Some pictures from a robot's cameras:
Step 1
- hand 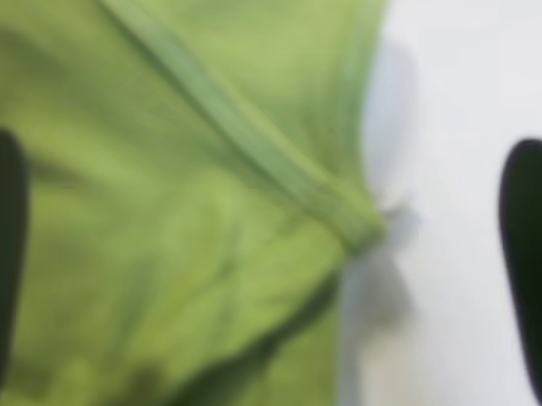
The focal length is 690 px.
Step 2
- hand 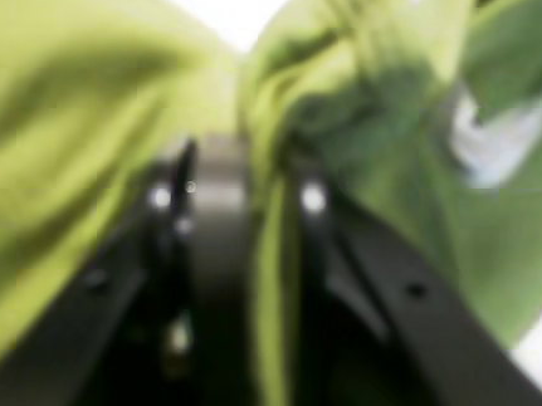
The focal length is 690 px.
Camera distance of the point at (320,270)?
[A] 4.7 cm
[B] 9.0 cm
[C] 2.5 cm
[B]
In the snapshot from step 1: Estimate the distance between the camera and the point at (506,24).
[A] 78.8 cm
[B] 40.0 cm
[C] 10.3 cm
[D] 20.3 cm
[D]
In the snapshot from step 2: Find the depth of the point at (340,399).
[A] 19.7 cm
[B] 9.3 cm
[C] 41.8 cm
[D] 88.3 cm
[B]
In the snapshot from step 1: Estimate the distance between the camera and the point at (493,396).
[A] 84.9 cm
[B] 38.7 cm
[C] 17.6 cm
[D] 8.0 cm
[C]
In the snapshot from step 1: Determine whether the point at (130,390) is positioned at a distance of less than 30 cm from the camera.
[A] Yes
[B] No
[A]
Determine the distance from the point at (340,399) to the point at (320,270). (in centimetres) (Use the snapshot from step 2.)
1.8 cm.
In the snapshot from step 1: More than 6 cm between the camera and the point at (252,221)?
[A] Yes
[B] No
[A]
